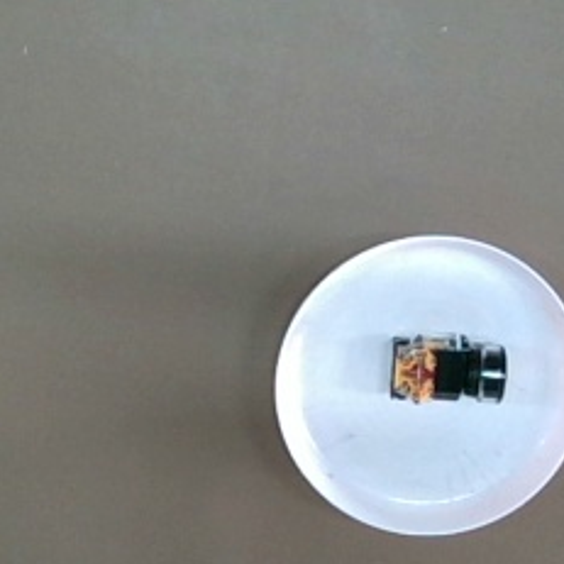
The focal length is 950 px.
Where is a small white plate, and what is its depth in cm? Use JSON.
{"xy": [404, 467], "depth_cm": 59.1}
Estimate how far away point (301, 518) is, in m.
0.599
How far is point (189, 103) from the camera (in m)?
0.549
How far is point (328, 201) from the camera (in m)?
0.560
